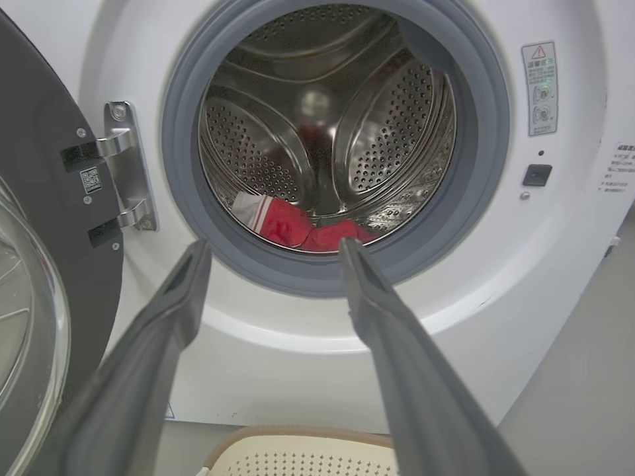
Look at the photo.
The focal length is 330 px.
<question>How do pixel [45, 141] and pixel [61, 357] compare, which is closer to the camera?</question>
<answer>pixel [61, 357]</answer>
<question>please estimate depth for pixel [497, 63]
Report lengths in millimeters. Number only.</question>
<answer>291</answer>
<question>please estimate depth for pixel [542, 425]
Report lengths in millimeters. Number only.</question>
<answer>624</answer>
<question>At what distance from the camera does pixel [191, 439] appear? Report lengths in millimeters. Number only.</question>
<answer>549</answer>
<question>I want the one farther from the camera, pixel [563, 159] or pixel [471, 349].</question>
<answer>pixel [471, 349]</answer>
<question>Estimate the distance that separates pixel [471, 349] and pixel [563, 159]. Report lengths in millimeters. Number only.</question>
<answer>254</answer>
